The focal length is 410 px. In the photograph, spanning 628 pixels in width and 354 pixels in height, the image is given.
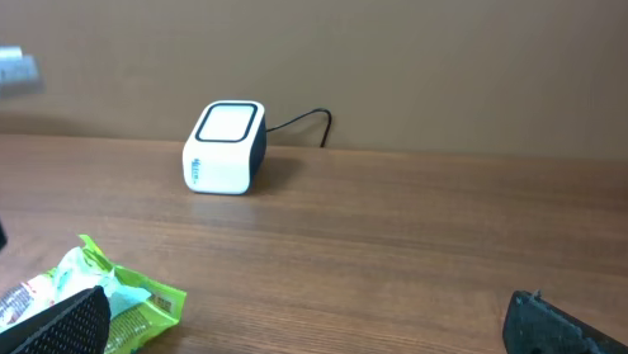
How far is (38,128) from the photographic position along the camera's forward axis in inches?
29.70

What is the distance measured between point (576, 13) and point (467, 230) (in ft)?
1.00

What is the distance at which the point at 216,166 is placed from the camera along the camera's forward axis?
50.8 cm

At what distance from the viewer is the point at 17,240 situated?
45.1 cm

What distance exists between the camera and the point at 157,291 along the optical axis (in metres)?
0.31

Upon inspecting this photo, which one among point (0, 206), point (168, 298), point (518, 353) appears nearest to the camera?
point (518, 353)

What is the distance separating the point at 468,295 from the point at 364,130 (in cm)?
32.2

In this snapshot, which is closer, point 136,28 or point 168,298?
point 168,298

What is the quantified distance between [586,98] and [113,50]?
697mm

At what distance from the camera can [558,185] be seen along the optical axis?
512mm

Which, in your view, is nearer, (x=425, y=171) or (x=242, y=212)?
(x=242, y=212)

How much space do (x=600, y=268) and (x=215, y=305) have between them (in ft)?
1.14

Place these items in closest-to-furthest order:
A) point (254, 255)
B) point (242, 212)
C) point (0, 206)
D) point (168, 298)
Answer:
point (168, 298)
point (254, 255)
point (242, 212)
point (0, 206)

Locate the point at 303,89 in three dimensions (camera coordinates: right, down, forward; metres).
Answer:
(-0.016, -0.131, 0.612)

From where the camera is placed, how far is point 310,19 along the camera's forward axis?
0.56 m

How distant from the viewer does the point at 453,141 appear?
60.3 cm

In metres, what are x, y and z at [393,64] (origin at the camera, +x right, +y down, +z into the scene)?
(0.111, -0.157, 0.567)

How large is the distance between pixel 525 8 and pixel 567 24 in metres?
0.06

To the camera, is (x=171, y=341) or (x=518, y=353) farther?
(x=171, y=341)

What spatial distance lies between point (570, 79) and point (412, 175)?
23.8 centimetres

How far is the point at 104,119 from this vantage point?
2.339ft

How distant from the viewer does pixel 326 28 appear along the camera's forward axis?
1.844 feet

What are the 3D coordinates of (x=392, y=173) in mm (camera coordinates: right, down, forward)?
(105, -6, 556)
